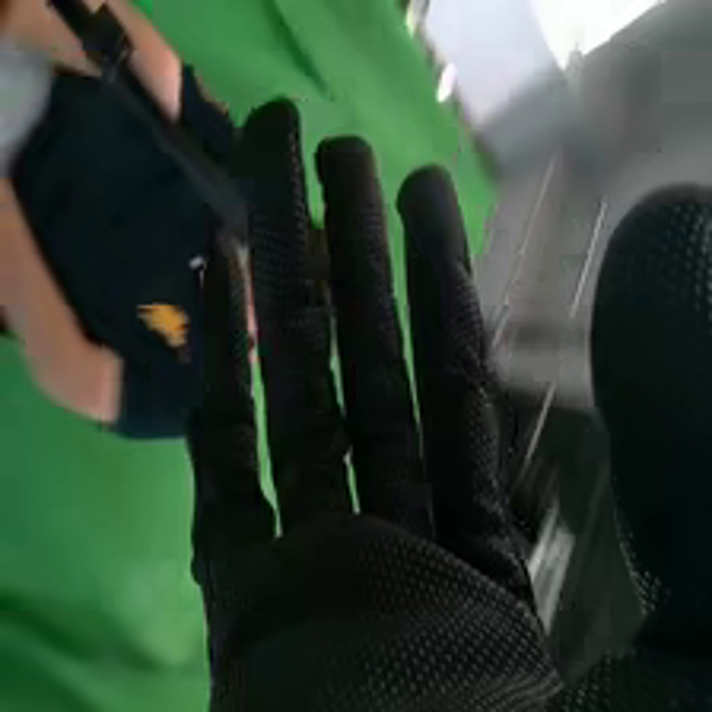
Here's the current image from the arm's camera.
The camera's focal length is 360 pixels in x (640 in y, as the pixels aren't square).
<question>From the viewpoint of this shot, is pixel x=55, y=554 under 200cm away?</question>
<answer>yes</answer>
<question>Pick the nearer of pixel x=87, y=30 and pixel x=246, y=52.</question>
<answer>Pixel x=87, y=30 is closer.</answer>
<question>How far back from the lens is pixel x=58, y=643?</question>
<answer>Estimated at 109.7cm.</answer>
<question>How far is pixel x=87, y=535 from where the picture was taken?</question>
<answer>The depth is 113.2cm.</answer>
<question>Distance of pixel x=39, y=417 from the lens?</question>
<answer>Somewhere near 109.1cm.</answer>
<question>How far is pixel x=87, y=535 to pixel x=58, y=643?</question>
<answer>Just about 19.0cm.</answer>
